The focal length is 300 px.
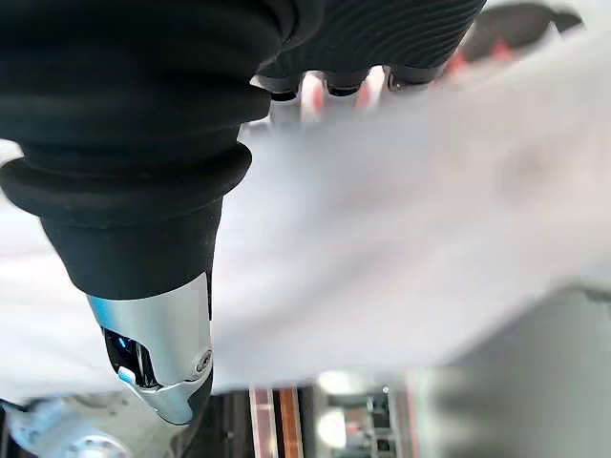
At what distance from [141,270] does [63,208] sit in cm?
1.9

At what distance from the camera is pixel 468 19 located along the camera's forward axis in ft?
0.271

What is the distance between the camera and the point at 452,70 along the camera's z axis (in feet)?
0.413

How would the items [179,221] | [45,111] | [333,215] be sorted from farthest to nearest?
[333,215] > [179,221] > [45,111]

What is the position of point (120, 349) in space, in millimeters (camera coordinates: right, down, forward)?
(-43, 27, 77)

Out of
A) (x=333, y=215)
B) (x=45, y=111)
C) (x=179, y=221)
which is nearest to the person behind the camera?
(x=45, y=111)

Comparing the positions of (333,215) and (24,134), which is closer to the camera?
(24,134)

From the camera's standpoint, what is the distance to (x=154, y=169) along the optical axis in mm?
53

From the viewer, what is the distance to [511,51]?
0.124 metres

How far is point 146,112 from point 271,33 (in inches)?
1.31

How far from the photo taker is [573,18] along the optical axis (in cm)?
11.7

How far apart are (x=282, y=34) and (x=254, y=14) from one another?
17mm

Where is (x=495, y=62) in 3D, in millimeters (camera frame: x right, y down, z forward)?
(85, -76, 125)

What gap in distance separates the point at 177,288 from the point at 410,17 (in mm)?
94

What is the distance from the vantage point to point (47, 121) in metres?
0.043

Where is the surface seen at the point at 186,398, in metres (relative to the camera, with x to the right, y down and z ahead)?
(-0.032, 0.048, 0.094)

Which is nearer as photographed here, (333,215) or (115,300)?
(115,300)

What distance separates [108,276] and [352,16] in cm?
8.6

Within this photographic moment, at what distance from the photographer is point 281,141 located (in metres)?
0.130

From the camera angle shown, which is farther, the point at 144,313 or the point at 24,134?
the point at 144,313

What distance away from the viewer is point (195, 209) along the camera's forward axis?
0.205ft

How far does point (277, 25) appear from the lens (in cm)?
6.5
